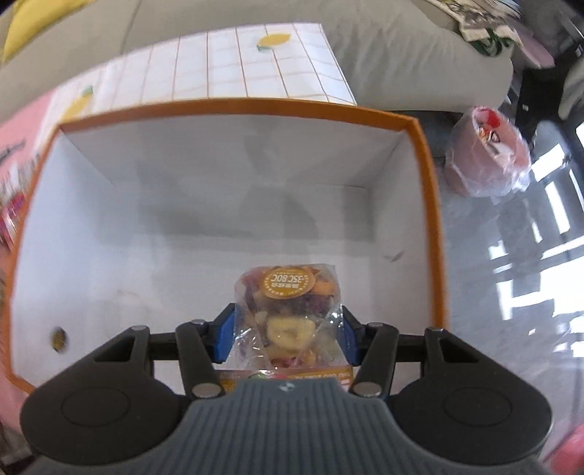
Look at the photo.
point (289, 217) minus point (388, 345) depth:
0.180 metres
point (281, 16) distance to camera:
0.368 metres
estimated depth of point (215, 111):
0.167 metres
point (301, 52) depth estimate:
0.332 metres
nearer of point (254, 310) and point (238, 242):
point (254, 310)
